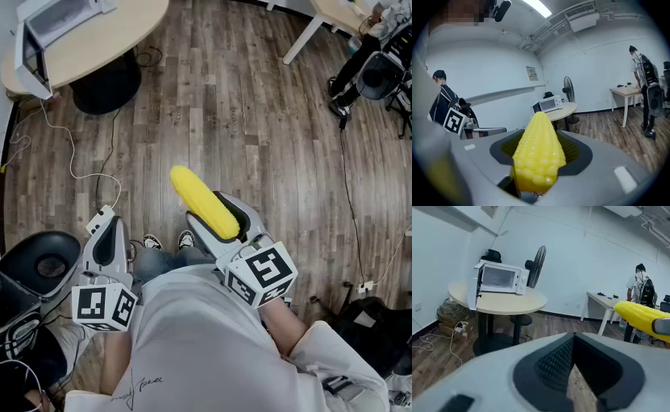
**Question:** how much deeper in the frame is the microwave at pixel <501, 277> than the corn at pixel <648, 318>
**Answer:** 0.93 metres

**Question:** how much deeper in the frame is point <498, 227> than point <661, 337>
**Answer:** 1.69 metres

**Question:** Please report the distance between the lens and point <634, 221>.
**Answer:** 1.51 metres

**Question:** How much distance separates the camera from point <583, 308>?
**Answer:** 2.52 metres

